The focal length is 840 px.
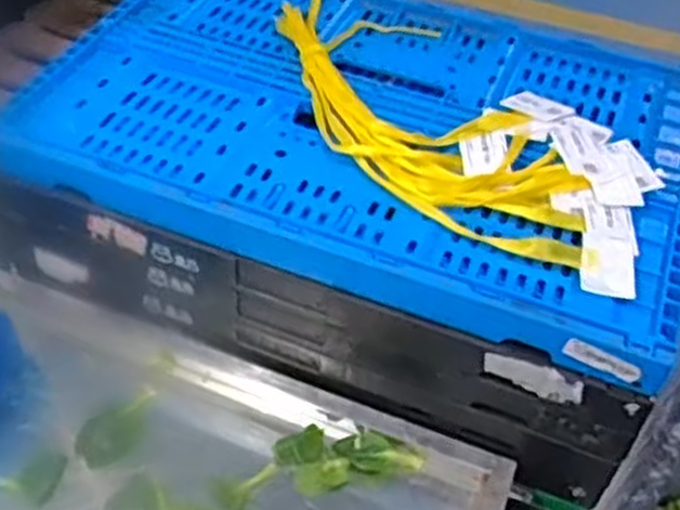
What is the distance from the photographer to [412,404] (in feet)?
2.35

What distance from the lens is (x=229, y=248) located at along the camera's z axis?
26.99 inches

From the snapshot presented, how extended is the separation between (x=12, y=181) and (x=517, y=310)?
0.43 meters

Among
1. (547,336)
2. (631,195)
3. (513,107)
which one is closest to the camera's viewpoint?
(547,336)

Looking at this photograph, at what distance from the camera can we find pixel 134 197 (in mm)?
692

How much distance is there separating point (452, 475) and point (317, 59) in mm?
387

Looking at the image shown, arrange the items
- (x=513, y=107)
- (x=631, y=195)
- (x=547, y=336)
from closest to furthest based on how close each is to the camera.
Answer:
(x=547, y=336)
(x=631, y=195)
(x=513, y=107)

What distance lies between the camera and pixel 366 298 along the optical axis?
66.7 cm

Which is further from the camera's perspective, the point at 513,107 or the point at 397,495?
the point at 513,107

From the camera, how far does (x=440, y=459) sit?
0.70m

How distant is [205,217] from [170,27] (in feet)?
0.84

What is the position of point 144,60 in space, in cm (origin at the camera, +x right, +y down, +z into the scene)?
(-18.6, -18.5, 79.3)

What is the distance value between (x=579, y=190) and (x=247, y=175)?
0.27 m

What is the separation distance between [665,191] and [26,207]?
539 mm

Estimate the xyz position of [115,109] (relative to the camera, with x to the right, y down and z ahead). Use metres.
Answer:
(-0.201, -0.130, 0.749)

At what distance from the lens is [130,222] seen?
2.300 feet

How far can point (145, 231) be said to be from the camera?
2.307 feet

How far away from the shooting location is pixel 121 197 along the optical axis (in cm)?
69.6

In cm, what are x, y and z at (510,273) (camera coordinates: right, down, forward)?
(13.0, 1.4, 64.9)

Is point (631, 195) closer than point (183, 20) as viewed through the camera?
Yes

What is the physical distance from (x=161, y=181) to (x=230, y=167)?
2.29 inches

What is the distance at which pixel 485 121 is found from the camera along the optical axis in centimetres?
73.8

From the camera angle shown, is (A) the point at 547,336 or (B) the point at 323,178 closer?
(A) the point at 547,336
